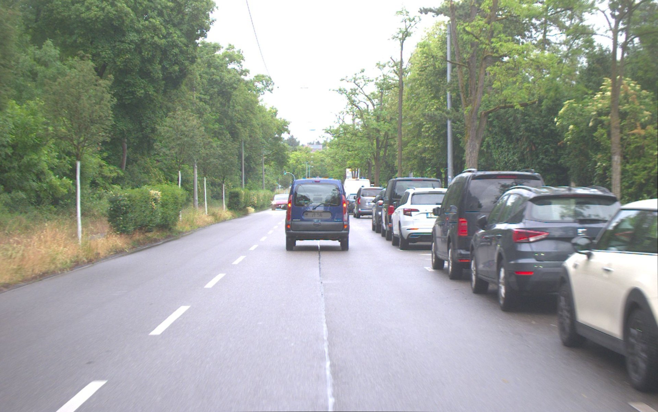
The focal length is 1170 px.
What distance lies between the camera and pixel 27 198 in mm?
45011

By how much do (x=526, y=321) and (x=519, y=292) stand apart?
0.55 metres

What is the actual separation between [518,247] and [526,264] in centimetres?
23

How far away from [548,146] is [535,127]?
1.00 metres

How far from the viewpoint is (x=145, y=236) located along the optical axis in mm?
35474

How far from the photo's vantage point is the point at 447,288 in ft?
59.9

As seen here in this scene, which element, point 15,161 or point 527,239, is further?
point 15,161

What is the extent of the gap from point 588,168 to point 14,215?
63.3ft

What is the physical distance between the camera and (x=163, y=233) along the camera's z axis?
38229 mm

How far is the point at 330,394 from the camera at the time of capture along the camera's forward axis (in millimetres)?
8662

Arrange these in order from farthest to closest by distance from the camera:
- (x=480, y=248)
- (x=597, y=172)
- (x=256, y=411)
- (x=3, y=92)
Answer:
(x=597, y=172), (x=3, y=92), (x=480, y=248), (x=256, y=411)

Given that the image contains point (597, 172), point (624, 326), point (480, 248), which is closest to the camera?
point (624, 326)

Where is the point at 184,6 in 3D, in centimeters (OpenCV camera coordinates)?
(-821, -1116, 6771)

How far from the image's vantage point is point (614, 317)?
31.9 ft

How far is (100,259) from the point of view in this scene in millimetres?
26475

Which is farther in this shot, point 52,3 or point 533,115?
point 52,3

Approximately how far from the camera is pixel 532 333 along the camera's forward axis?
41.4 ft

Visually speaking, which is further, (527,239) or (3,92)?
(3,92)

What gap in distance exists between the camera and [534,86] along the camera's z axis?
147 feet

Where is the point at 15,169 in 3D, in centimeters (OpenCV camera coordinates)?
(-1288, -132, 4852)

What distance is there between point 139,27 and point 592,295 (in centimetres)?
5685

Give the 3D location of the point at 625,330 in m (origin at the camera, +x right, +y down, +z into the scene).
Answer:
(2.38, 1.02, 9.37)

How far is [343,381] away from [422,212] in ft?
67.9
